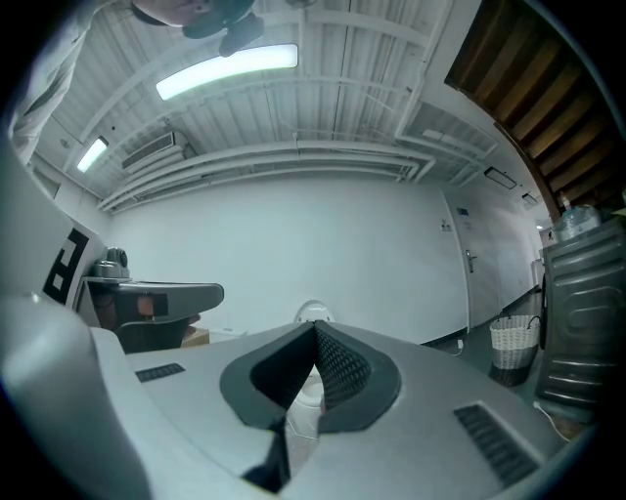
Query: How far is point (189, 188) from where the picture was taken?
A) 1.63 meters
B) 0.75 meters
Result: A)
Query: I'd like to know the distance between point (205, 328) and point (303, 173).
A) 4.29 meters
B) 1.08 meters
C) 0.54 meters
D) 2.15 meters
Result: D)
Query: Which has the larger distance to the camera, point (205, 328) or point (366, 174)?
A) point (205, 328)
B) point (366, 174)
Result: B)
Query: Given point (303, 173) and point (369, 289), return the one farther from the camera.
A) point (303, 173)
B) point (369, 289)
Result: A)
